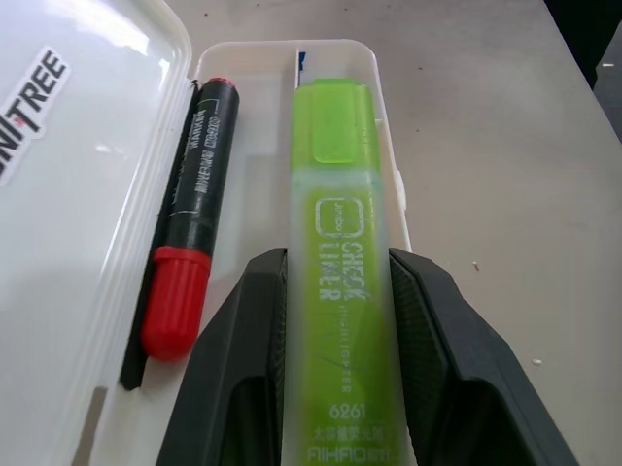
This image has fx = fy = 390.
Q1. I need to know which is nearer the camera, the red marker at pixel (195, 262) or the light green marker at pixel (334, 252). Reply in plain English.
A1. Comparing the red marker at pixel (195, 262) with the light green marker at pixel (334, 252), the nearer to the camera is the light green marker.

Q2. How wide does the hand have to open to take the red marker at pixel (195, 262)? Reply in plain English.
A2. The true width of the red marker at pixel (195, 262) is 1.6 centimetres.

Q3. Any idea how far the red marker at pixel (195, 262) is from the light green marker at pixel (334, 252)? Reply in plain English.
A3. The estimated distance from the light green marker at pixel (334, 252) to the red marker at pixel (195, 262) is 5.6 centimetres.

